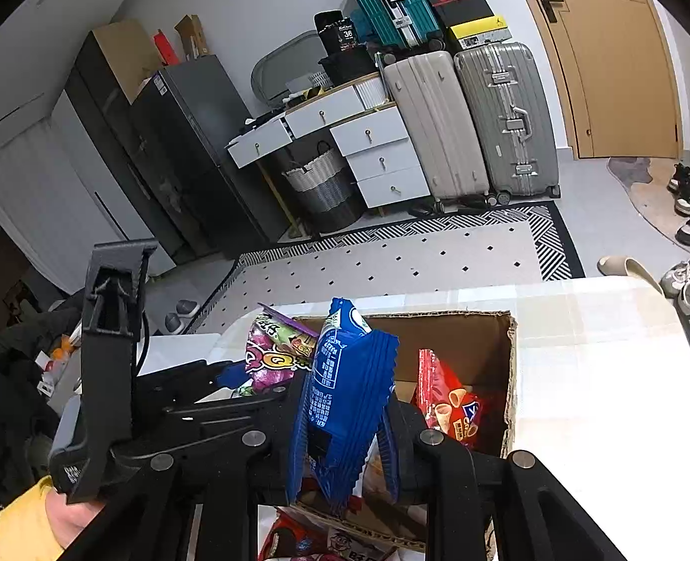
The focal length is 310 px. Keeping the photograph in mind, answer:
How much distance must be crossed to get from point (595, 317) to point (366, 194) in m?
1.471

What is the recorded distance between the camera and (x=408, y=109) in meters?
1.223

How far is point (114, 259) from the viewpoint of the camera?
0.352 feet

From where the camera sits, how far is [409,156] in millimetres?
1391

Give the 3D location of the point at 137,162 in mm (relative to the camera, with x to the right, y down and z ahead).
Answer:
(-1689, -1011, 1961)

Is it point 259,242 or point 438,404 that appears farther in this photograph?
point 259,242

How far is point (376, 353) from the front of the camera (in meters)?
0.084

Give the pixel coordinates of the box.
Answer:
(508,369)

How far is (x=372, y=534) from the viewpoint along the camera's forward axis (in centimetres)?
11.6

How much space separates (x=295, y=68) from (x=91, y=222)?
2.659 meters

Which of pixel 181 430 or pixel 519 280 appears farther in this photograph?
pixel 519 280

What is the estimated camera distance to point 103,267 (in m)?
0.105

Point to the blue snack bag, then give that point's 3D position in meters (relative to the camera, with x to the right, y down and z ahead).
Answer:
(346,399), at (0.001, 0.035, 0.087)

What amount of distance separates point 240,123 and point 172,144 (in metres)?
0.498

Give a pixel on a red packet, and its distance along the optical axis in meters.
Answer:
[446,404], 0.163 meters

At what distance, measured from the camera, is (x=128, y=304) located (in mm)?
110

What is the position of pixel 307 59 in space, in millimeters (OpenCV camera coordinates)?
(-219, -1362, 1507)

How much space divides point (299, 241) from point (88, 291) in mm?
1882

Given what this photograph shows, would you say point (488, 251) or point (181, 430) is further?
point (488, 251)

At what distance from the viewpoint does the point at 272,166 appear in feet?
5.925
